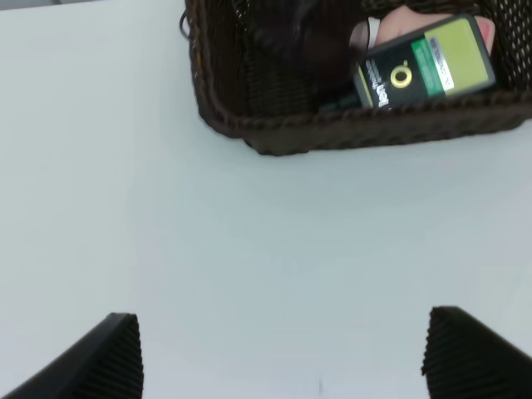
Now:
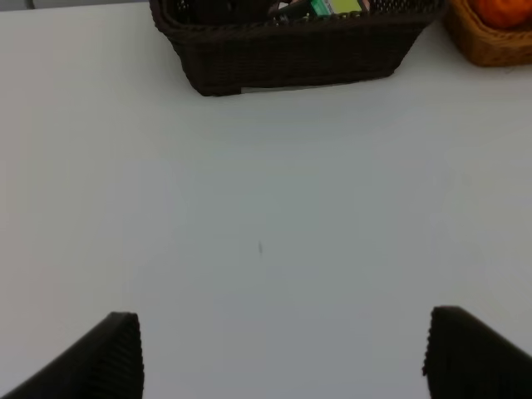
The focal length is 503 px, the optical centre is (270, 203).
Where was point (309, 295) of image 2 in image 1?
out of view
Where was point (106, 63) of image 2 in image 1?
[151, 101]
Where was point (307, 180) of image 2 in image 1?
[382, 293]
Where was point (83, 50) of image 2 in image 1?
[124, 79]
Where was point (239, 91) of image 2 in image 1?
[309, 152]
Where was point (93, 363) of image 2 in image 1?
on the gripper
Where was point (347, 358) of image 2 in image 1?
out of view
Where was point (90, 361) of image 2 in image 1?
on the gripper
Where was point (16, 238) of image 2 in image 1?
[56, 353]
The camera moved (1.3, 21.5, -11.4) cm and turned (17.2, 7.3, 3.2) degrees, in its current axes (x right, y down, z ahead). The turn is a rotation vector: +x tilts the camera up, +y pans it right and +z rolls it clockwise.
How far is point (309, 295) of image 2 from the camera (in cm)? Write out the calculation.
Match in image 1: out of view, so can't triangulate
Depth ≈ 43.0 cm
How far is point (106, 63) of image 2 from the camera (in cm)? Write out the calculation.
Match in image 1: (151, 101)
Lens distortion: small
Without the rotation = (151, 101) rotated by (-17.2, -7.3, -3.2) degrees = (81, 261)
Parallax in y = 261 - 63 = 198 px
Pixels from centre = 261 - 203 = 58 px
Depth = (focal length · move down - pixels from centre · move ahead) / parallax = (503 · 21.5 - 58 · (-11.4)) / 198 = (10814.5 - (-661.2)) / 198 = 11475.7 / 198 = 58.0 cm
